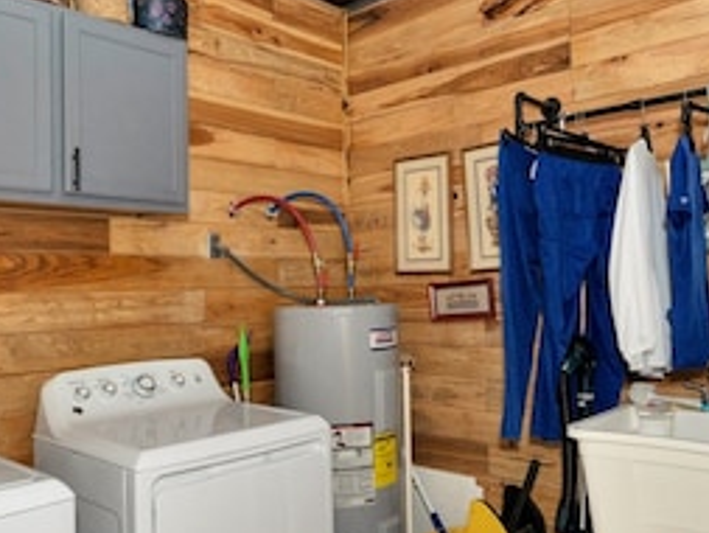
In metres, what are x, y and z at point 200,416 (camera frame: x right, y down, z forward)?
(-0.45, 0.44, 2.12)

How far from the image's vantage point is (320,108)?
3.13m

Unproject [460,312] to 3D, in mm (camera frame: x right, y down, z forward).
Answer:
(406, 178, 2817)

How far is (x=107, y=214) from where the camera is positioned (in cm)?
238

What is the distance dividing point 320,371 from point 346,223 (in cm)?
87

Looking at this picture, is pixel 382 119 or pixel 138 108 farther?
pixel 382 119

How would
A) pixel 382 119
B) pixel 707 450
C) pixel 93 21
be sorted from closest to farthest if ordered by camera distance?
pixel 707 450 → pixel 93 21 → pixel 382 119

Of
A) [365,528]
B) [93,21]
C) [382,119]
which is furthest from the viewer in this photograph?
[382,119]

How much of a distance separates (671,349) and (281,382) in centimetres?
129

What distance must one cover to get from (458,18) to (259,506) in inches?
78.2

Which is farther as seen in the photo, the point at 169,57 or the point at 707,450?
the point at 169,57

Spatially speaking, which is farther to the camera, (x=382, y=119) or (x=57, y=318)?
(x=382, y=119)

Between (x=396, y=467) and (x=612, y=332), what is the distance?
2.92ft

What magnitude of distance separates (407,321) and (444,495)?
0.70m

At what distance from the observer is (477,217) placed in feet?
9.10

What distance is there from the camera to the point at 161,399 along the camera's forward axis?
228 cm

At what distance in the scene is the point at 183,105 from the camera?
7.60 ft

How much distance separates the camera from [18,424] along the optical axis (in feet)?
6.97

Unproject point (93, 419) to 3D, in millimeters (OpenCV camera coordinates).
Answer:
(-755, 441, 2090)

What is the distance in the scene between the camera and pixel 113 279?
7.85ft

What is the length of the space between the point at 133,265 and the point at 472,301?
4.10ft

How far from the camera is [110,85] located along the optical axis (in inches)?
83.4

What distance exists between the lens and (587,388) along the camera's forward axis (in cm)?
229
